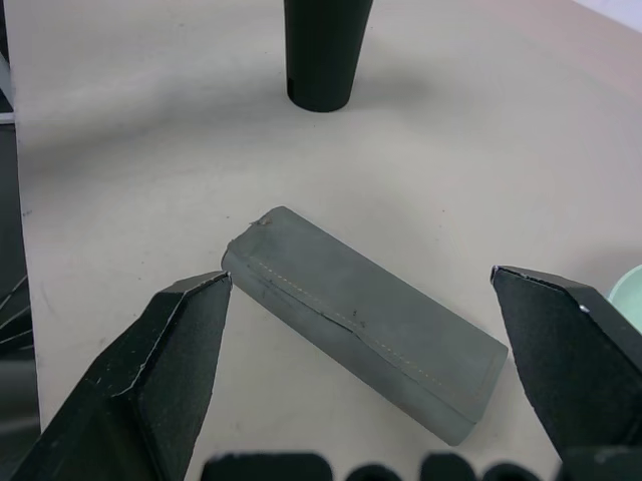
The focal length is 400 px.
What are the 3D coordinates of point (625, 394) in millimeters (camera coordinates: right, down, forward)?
(48, 24, 61)

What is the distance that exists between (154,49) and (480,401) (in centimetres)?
41.0

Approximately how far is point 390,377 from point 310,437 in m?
0.05

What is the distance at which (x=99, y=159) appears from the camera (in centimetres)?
29.1

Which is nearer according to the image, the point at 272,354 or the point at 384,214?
the point at 272,354

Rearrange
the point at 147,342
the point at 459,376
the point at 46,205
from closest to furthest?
the point at 147,342, the point at 459,376, the point at 46,205

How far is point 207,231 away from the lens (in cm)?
25.6

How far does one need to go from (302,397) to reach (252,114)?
233 mm

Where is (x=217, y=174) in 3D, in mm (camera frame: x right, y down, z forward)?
(-71, -48, 284)

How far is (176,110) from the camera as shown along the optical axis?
328 mm

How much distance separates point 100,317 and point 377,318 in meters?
0.15

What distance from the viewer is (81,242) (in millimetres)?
245

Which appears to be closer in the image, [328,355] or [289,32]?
[328,355]

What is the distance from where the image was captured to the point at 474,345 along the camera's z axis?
20.5cm

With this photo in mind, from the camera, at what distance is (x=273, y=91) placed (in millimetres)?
357

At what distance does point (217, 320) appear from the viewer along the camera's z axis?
96 mm

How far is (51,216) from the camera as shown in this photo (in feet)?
0.84

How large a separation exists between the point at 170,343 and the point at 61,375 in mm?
170

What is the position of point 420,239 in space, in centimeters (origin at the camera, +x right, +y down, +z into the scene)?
(6.9, -0.1, 26.0)

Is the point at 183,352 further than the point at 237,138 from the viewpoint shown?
No

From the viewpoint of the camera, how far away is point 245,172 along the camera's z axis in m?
0.29

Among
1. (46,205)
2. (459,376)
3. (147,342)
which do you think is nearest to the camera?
(147,342)

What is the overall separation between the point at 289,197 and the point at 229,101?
0.12m
